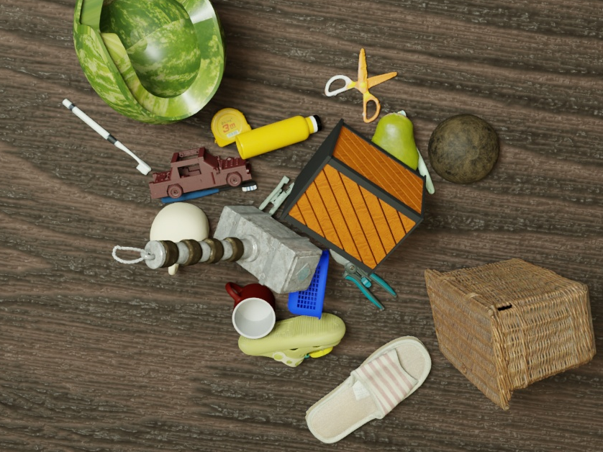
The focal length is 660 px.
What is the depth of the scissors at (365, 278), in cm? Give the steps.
Edges: (329, 250), (396, 296)
Real span across the line of sight ≈ 14.4 cm
Span in the image = √((396 − 329)² + (296 − 250)²) = 81 px
Depth = focal length × real span / span in the image = 660 × 14.4 / 81 = 117.3 cm
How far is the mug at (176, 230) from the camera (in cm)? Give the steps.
Edges: (209, 222), (167, 268)
Real span across the line of sight ≈ 10.5 cm
Span in the image = √((209 − 167)² + (268 − 222)²) = 62 px
Depth = focal length × real span / span in the image = 660 × 10.5 / 62 = 111.8 cm
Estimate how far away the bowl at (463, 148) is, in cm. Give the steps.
Edges: (427, 148), (499, 148)
Real span across the line of sight ≈ 12.2 cm
Span in the image = 499 − 427 = 72 px
Depth = focal length × real span / span in the image = 660 × 12.2 / 72 = 111.8 cm
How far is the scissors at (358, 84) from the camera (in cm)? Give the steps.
Edges: (328, 80), (379, 114)
Real span across the line of sight ≈ 10.4 cm
Span in the image = √((379 − 328)² + (114 − 80)²) = 61 px
Depth = focal length × real span / span in the image = 660 × 10.4 / 61 = 112.5 cm
